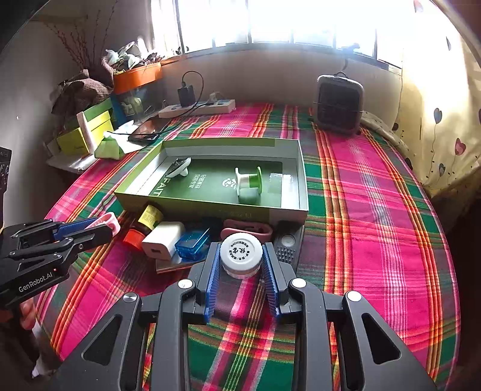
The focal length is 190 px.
Carrying the dark remote to the red cap at (133, 239) means a horizontal move to the left in the frame.
the small white-capped jar is the destination; in depth from the camera, the red cap at (133, 239) goes closer
If the small white-capped jar were picked up and set down at the red cap at (133, 239), it would have traveled across the image to the left.
